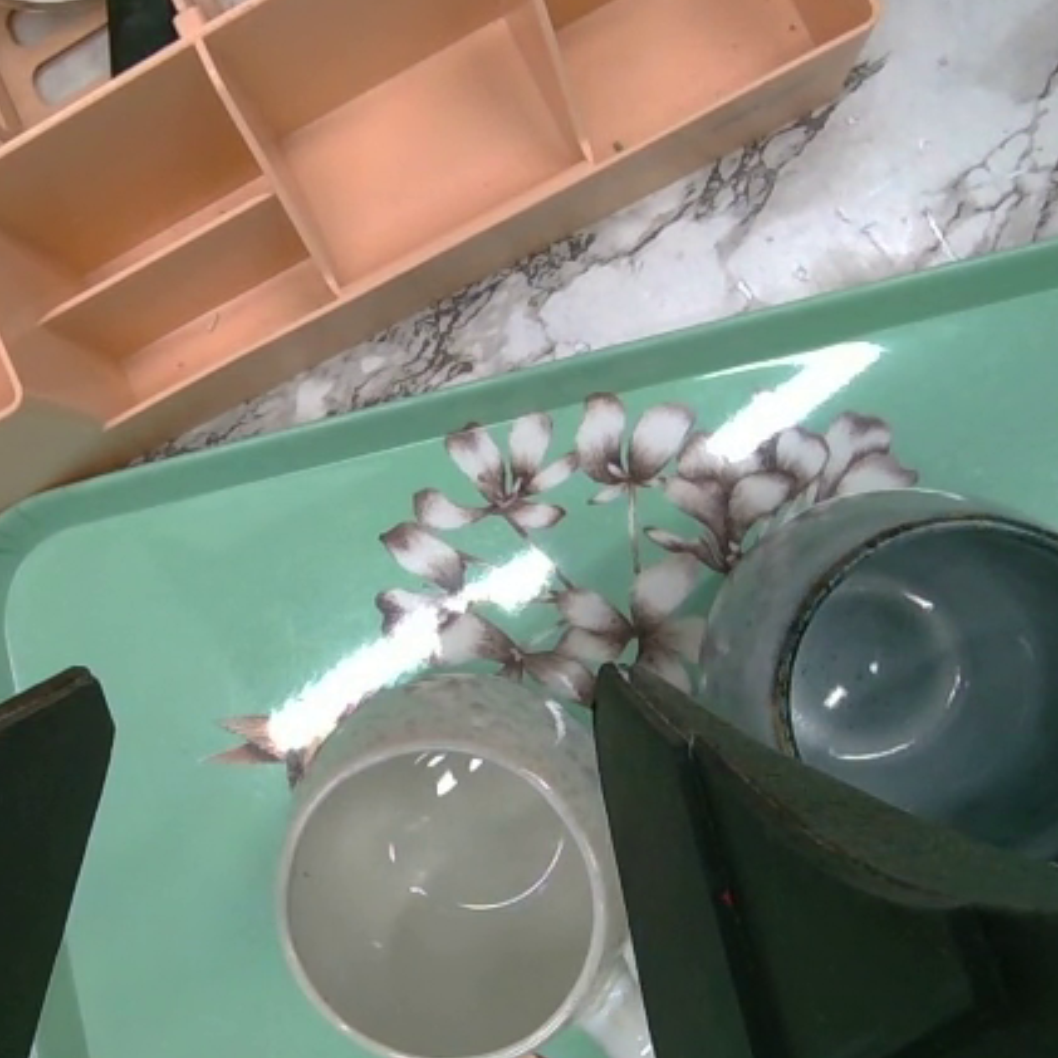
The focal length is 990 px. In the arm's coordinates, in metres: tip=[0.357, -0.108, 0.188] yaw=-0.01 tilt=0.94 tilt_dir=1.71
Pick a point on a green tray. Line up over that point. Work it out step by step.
Green tray: at (227, 584)
Where the gripper would land: (471, 652)
Gap right in the image: about -0.081 m
Gap up in the image: about 0.022 m
Image right, in the arm's axes = (cos(yaw), sin(yaw)) = (cos(-0.01), sin(-0.01)) = (1.000, -0.010)
Image up, in the arm's axes = (-sin(yaw), cos(yaw)) = (0.010, 1.000)
Move = gap right * image right + gap up * image up = -0.081 * (1.000, -0.010) + 0.022 * (0.010, 1.000) = (-0.081, 0.023) m
Goal = tip + move = (0.357, -0.108) + (-0.081, 0.023) = (0.276, -0.085) m
Distance to move = sqrt((-0.081)^2 + 0.023^2) = 0.084 m
Lined up to begin with (within 0.02 m)? 0.084 >= 0.02, so no
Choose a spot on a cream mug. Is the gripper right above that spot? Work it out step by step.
Cream mug: at (451, 916)
Where the gripper would land: (471, 652)
Gap right in the image: about -0.005 m
Gap up in the image: about -0.081 m
Image right, in the arm's axes = (cos(yaw), sin(yaw)) = (cos(-0.01), sin(-0.01)) = (1.000, -0.010)
Image up, in the arm's axes = (-sin(yaw), cos(yaw)) = (0.010, 1.000)
Move = gap right * image right + gap up * image up = -0.005 * (1.000, -0.010) + (-0.081) * (0.010, 1.000) = (-0.006, -0.081) m
Goal = tip + move = (0.357, -0.108) + (-0.006, -0.081) = (0.351, -0.189) m
Distance to move = sqrt((-0.006)^2 + (-0.081)^2) = 0.081 m
Lined up (within 0.02 m)? 0.081 >= 0.02, so no
